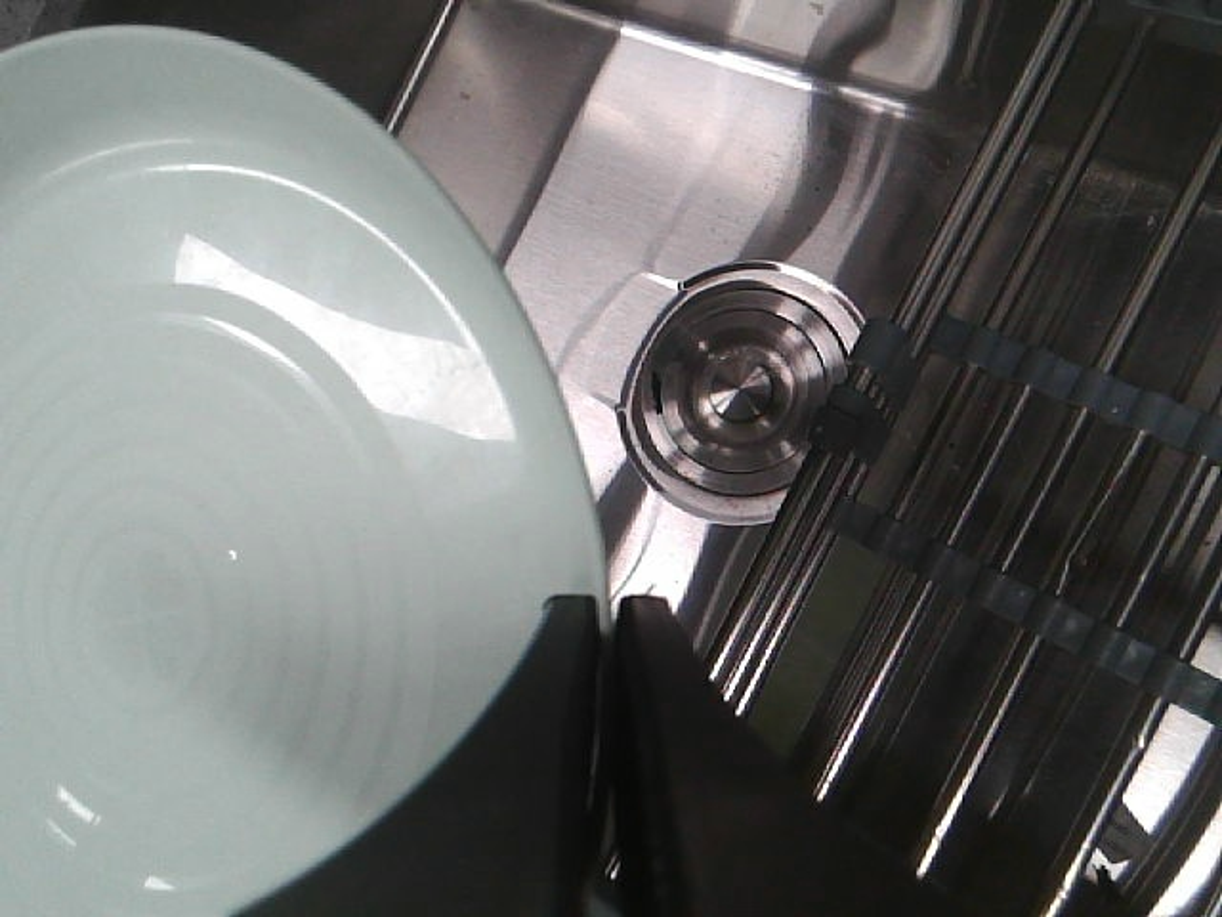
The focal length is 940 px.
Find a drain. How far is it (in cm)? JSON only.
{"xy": [745, 354], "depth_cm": 50.1}
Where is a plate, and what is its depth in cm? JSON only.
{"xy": [298, 511], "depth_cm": 15.3}
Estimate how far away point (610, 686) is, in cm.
10.4
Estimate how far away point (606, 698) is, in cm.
10.4
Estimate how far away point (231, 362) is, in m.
0.157
